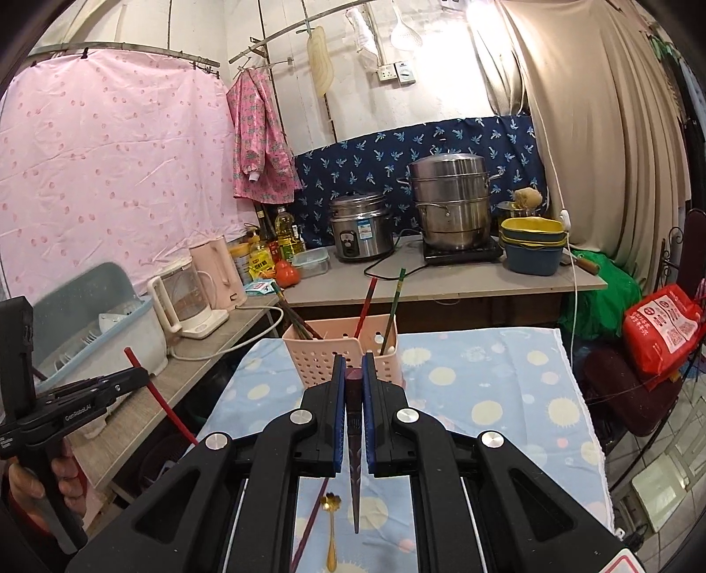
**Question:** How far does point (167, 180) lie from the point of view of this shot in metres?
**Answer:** Close to 0.793 metres.

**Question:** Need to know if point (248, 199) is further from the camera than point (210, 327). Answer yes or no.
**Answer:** Yes.

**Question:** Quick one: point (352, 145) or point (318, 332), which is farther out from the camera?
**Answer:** Point (352, 145) is deeper.

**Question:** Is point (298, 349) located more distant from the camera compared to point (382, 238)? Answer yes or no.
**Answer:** No.

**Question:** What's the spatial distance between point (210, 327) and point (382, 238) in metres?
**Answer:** ~0.708 metres

